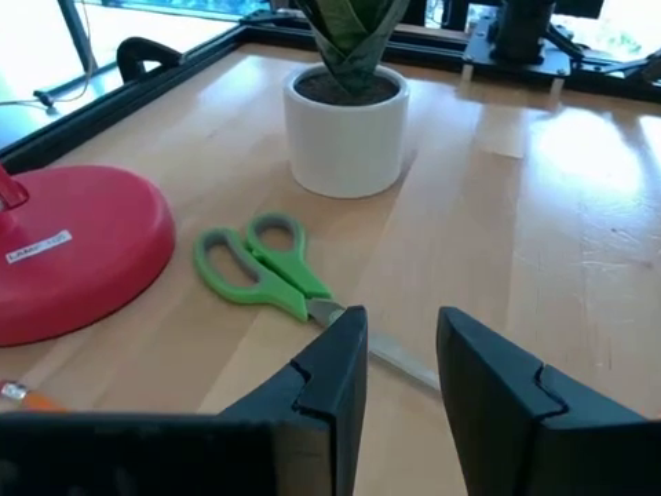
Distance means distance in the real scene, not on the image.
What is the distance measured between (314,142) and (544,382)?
28.5 cm

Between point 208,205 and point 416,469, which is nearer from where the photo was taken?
point 416,469

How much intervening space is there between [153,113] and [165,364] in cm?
31.5

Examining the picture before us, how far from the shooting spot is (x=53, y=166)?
0.39 metres

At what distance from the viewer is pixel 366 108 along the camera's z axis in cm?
30.7

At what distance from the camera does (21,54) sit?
2.15m

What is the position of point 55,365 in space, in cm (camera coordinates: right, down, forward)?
(-14.5, 6.2, 24.4)

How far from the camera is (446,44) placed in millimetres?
594

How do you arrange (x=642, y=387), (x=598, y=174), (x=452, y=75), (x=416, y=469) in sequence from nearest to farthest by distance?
(x=416, y=469)
(x=642, y=387)
(x=598, y=174)
(x=452, y=75)

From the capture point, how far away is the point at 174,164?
394 mm

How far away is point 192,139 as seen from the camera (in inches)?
16.84

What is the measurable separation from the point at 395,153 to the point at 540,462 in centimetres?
31.6

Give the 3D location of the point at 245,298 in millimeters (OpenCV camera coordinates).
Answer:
(-50, 30, 271)

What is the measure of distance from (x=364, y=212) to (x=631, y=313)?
192mm

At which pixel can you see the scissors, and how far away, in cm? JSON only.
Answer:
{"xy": [263, 269], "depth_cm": 28.4}

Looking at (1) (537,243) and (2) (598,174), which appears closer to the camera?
(1) (537,243)

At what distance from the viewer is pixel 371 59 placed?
1.011ft

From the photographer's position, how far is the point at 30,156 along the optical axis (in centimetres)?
37.7
